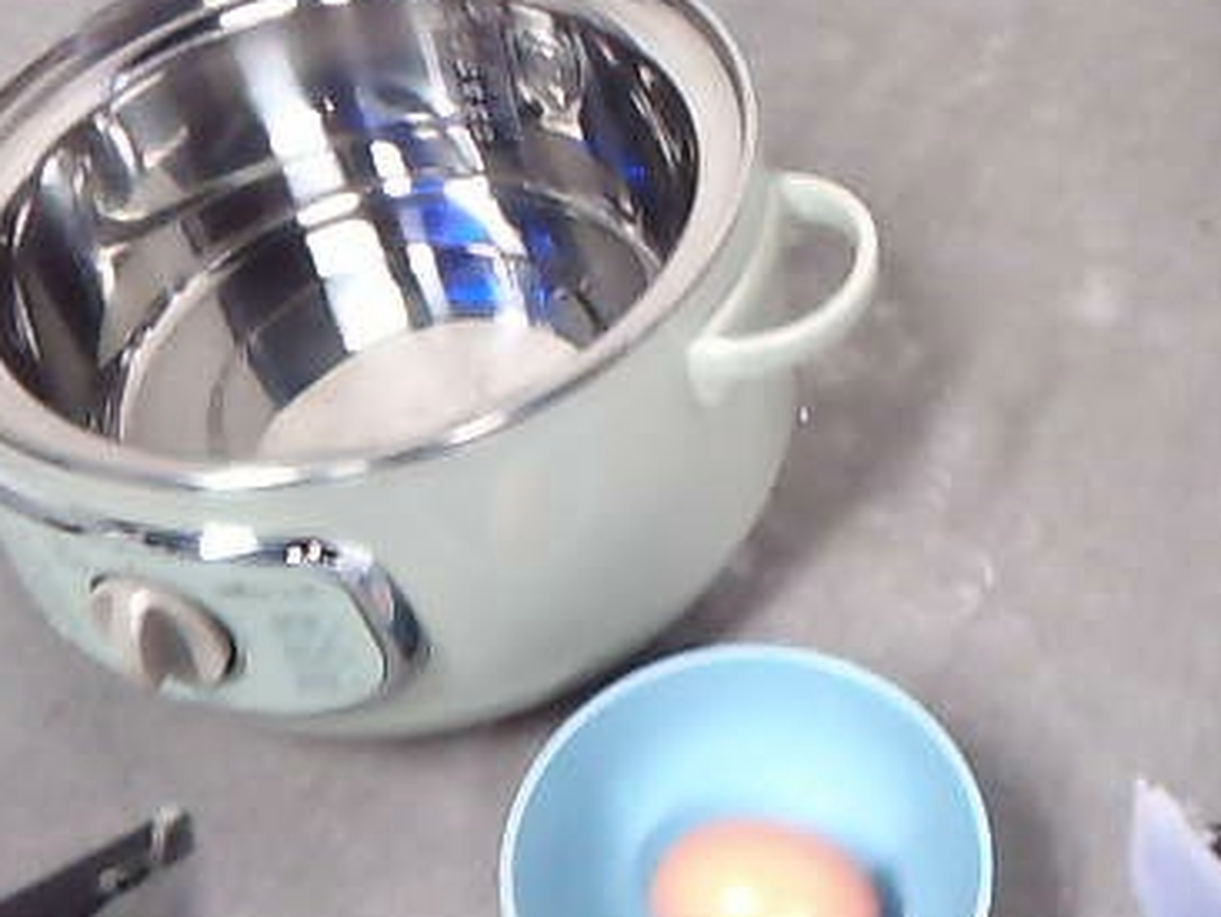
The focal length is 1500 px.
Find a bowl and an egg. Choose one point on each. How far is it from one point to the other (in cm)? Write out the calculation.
Bowl: pixel (728, 731), depth ≈ 41.2 cm
Egg: pixel (765, 901), depth ≈ 37.7 cm
Difference in the image plane ≈ 4.0 cm
Depth difference = 41.2 - 37.7 = 3.5 cm
Straight-line distance = √(difference in the image plane² + depth difference²) = √(4.0² + 3.5²) = 5.3 cm
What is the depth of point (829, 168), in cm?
59.6
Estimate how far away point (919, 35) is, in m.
0.64
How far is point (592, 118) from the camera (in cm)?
47.4
